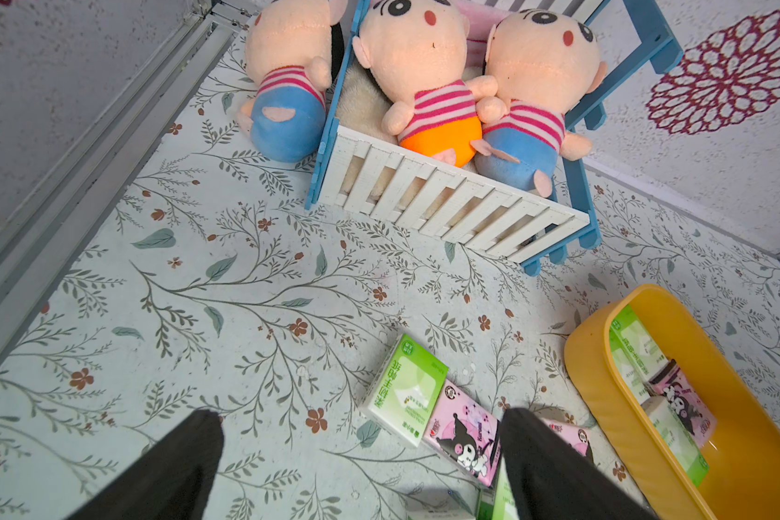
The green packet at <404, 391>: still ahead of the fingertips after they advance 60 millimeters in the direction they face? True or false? True.
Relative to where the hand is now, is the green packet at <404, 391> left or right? Right.
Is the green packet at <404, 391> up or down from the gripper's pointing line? Down.
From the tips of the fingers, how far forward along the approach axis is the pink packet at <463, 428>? 116 millimeters.
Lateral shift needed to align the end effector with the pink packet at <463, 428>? 83 millimeters to the right.
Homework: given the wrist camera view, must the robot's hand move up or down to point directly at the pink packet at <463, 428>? Down.
